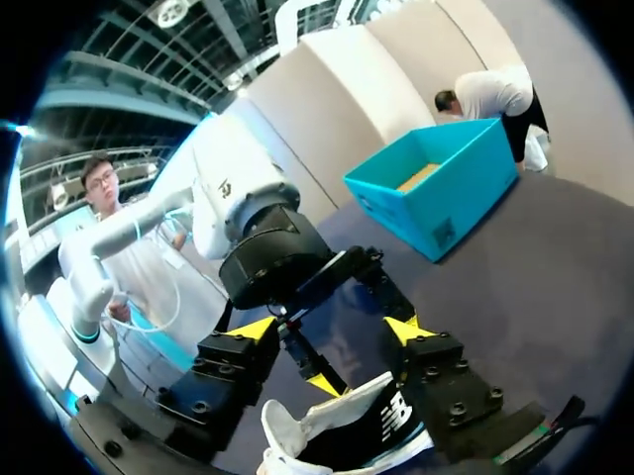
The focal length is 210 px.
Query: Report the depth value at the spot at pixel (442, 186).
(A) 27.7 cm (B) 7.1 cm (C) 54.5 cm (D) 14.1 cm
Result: (A)
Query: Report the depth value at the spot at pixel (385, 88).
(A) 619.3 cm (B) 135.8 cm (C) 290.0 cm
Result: (B)
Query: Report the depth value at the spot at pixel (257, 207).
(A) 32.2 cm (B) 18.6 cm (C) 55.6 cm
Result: (B)
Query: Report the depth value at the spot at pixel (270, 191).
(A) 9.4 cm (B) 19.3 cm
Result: (B)
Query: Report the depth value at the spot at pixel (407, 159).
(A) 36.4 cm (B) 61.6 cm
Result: (B)
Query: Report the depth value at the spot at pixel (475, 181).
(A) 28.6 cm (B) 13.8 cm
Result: (A)
